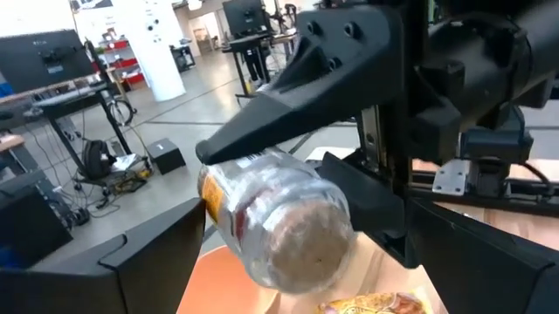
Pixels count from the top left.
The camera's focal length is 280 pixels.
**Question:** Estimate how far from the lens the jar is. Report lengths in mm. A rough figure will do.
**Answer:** Approximately 76 mm

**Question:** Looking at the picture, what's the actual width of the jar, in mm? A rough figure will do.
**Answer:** Approximately 38 mm

